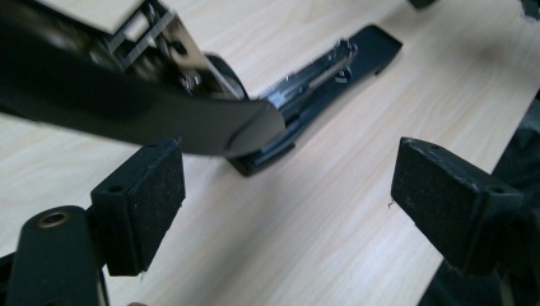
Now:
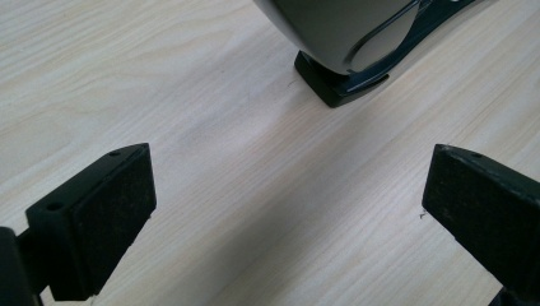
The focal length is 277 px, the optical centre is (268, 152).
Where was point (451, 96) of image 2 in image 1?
[350, 156]
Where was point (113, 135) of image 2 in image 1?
hidden
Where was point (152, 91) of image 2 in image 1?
[85, 177]
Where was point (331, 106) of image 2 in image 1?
[246, 175]
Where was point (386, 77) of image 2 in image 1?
[293, 146]
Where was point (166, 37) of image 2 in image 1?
hidden
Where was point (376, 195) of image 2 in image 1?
[288, 252]
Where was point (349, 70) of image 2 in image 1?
[241, 152]
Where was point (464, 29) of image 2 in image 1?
[357, 100]
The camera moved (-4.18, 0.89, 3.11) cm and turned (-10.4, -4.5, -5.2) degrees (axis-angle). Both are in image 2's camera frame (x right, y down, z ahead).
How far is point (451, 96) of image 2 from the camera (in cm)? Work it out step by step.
Same point in image 1: (350, 156)
Lens distortion: small
Without the rotation = (350, 156) rotated by (10.4, 4.5, 5.2) degrees = (377, 114)
Parallax in x = 377 - 451 = -74 px
Pixels from centre = 377 - 268 = 109 px
Depth = (focal length * move right - pixels from centre * move ahead) / parallax = (277 * (-4.18) - 109 * 3.11) / (-74) = (-1157.86 - 338.99) / (-74) = -1496.85 / (-74) = 20.2 cm
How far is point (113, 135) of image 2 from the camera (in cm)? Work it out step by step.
Same point in image 1: hidden, so can't triangulate
Estimated depth ≈ 16.9 cm
